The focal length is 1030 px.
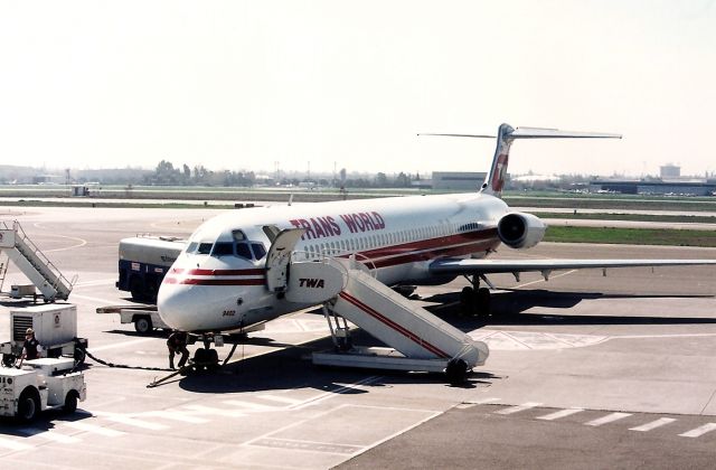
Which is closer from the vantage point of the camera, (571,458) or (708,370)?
(571,458)

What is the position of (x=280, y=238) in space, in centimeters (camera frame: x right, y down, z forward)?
(-212, 11, 2808)

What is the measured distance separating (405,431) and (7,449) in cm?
783

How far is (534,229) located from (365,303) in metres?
18.1

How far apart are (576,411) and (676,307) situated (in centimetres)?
2072

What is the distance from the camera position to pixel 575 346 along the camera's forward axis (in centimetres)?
3256

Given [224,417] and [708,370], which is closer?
[224,417]

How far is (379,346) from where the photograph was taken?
32.7m

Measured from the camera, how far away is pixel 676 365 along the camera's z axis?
2912 centimetres

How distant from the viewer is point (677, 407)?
23531mm

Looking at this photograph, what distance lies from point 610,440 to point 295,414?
6.77m

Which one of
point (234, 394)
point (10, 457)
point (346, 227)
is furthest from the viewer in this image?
point (346, 227)

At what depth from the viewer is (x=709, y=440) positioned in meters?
20.5

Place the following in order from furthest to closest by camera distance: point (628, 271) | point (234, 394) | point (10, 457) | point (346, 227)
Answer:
point (628, 271) > point (346, 227) > point (234, 394) > point (10, 457)

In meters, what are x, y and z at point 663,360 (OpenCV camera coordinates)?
(8.88, 3.65, 29.86)

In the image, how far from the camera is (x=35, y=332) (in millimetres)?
27484

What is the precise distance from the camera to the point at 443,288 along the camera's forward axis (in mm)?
49562

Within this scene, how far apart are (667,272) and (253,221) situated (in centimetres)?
3553

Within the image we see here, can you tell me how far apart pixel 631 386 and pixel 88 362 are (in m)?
14.9

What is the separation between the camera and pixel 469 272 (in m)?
40.4

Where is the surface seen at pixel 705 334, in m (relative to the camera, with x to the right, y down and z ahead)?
(11.83, 3.37, 35.03)

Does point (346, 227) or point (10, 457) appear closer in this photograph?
point (10, 457)

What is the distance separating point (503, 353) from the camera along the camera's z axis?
31188 millimetres
